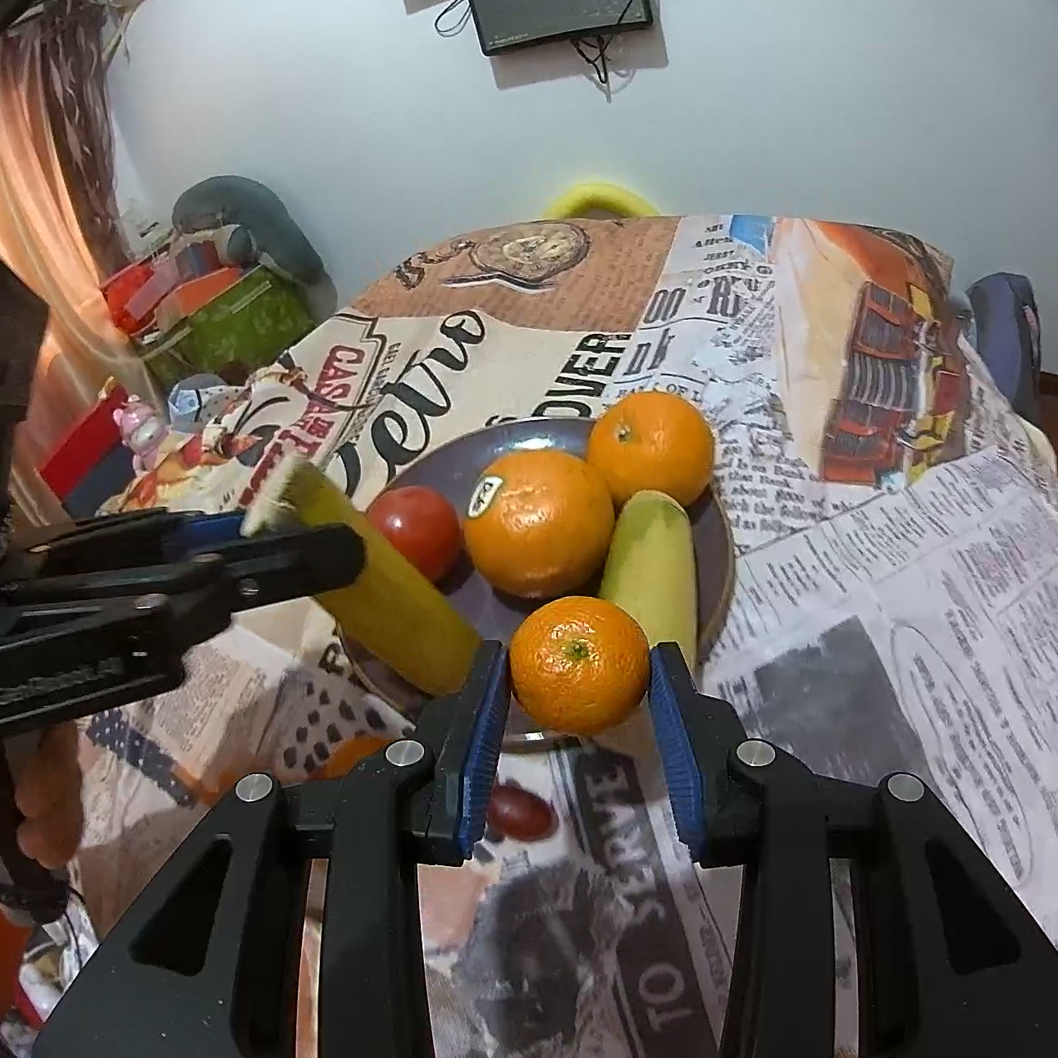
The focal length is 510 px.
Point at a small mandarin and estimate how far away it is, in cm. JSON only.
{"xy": [579, 663], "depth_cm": 10.2}
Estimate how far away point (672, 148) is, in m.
0.926
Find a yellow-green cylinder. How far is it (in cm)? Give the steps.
Pixel: (651, 567)
Edge pixels: (601, 582), (696, 581)
Size in the image = √((696 - 601)² + (582 - 581)²) = 95 px
True size ≈ 3.6 cm
Depth = focal length × true size / size in the image = 510 × 3.6 / 95 = 19.3 cm
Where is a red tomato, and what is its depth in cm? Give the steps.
Pixel: (417, 530)
Edge pixels: (386, 490), (459, 561)
Size in the image = √((459 - 386)² + (561 - 490)²) = 102 px
True size ≈ 4.9 cm
Depth = focal length × true size / size in the image = 510 × 4.9 / 102 = 24.5 cm
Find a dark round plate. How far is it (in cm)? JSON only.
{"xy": [717, 526], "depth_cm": 23.2}
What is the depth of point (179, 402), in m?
0.561
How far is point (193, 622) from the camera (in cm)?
8.3
